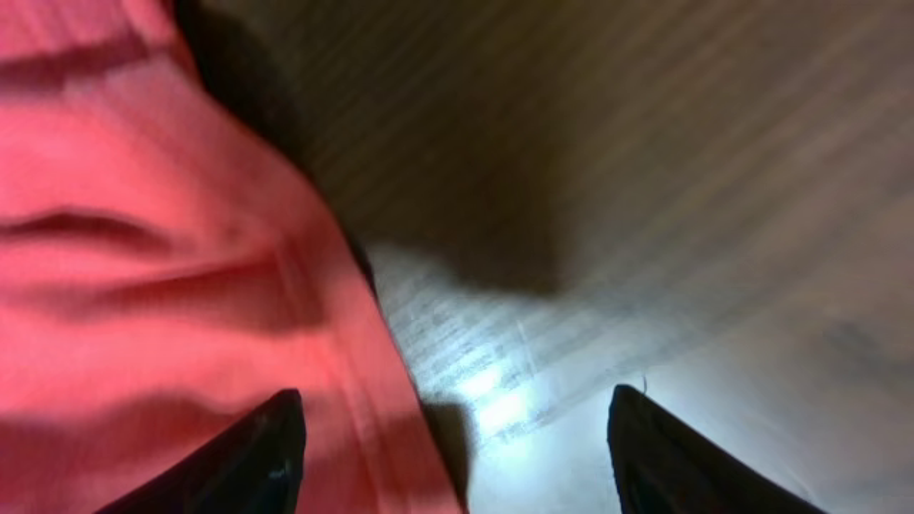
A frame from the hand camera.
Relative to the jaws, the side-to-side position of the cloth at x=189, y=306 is 2.6 inches left.
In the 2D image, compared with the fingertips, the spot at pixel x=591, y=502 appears lower.
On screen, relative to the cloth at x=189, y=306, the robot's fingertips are lower.
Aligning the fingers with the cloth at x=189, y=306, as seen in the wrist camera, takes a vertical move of 0.5 inches up.
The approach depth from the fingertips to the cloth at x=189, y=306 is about 1.1 inches.
